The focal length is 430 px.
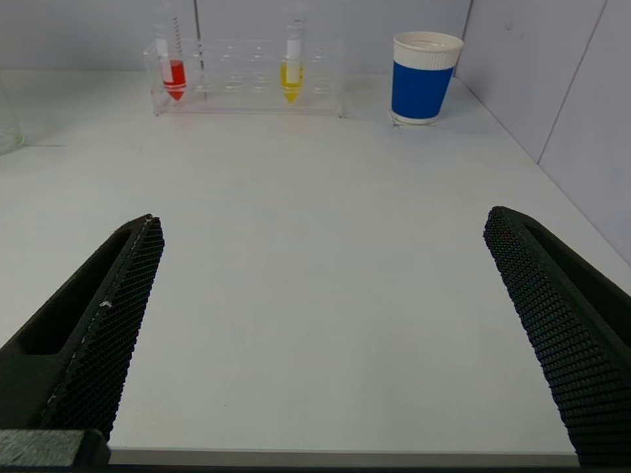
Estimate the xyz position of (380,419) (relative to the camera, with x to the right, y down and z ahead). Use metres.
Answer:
(0.034, 0.095, 0.223)

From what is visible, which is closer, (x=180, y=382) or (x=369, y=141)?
(x=180, y=382)

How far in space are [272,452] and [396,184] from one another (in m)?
0.279

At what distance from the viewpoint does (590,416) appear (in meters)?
0.082

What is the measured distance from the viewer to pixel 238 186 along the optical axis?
399 mm

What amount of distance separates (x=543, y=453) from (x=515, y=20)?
47.9cm

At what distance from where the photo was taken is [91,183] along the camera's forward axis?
1.286ft

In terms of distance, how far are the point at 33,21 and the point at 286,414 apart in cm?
69.4

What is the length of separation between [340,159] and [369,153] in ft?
0.118

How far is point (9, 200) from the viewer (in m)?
0.364

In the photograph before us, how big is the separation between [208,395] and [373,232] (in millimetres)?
186

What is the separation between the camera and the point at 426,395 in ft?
0.774

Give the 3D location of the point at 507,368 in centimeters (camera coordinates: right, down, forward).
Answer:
(11.1, 7.7, 25.3)

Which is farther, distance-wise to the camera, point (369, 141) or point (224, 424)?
point (369, 141)

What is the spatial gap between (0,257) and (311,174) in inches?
10.64

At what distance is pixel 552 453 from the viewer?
0.214 meters

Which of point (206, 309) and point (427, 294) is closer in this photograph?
point (206, 309)

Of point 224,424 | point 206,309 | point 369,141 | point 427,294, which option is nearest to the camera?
point 224,424

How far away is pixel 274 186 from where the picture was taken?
0.402 metres

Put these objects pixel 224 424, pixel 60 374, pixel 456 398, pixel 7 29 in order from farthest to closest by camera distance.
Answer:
pixel 7 29
pixel 456 398
pixel 224 424
pixel 60 374

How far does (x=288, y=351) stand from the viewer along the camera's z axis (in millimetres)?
255

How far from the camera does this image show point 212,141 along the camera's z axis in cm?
47.2

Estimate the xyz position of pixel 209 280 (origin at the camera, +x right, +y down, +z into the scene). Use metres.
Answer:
(-0.076, 0.031, 0.300)
